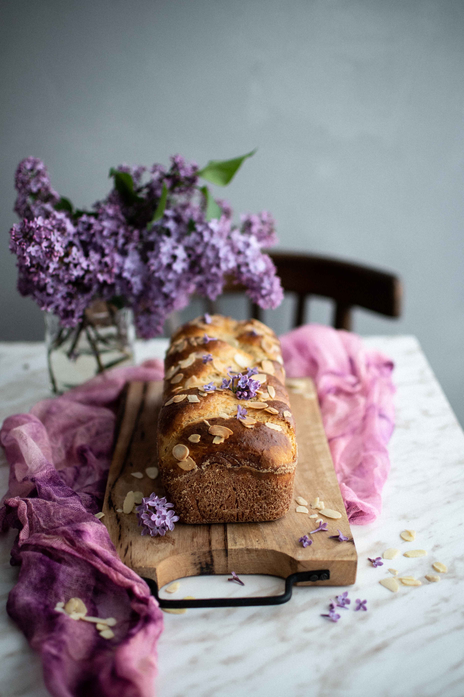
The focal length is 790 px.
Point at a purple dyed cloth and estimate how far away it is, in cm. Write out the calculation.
Location: (348, 409)
Edges: (322, 325), (379, 514)
Apparent size = √((379 − 322)² + (514 − 325)²) = 197 px
Actual size ≈ 21.6 cm
Distance from the camera = focal length × actual size / apparent size = 790 × 21.6 / 197 = 86.6 cm
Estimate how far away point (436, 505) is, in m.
0.736
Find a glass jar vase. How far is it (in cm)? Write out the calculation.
Location: (88, 345)
Edges: (49, 369), (133, 318)
Apparent size = √((133 − 49)² + (369 − 318)²) = 98 px
Actual size ≈ 11.1 cm
Distance from the camera = focal length × actual size / apparent size = 790 × 11.1 / 98 = 89.5 cm
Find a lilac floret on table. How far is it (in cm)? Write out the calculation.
Location: (156, 516)
Edges: (145, 498), (165, 533)
Apparent size = √((165 − 145)² + (533 − 498)²) = 40 px
Actual size ≈ 3.5 cm
Distance from the camera = focal length × actual size / apparent size = 790 × 3.5 / 40 = 69.1 cm
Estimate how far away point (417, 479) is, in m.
0.774
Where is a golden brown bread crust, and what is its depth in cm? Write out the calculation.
Location: (225, 454)
Edges: (218, 315), (233, 521)
Apparent size = √((233 − 218)² + (521 − 315)²) = 207 px
Actual size ≈ 17.9 cm
Distance from the camera = focal length × actual size / apparent size = 790 × 17.9 / 207 = 68.3 cm
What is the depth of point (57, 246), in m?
0.730
